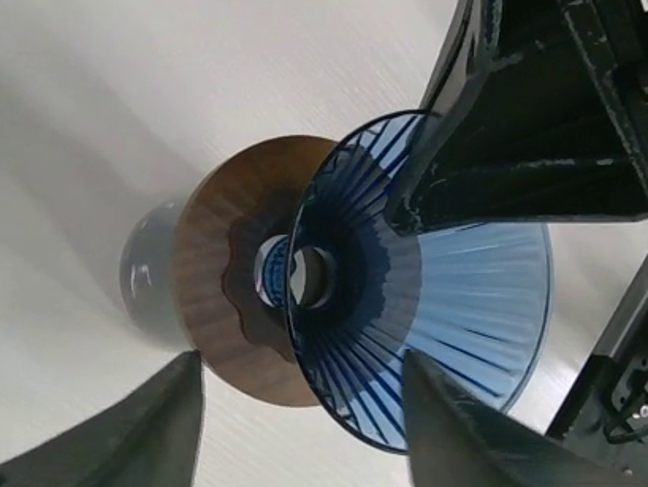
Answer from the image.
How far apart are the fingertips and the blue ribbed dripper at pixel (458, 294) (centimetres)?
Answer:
My estimate: 8.0 cm.
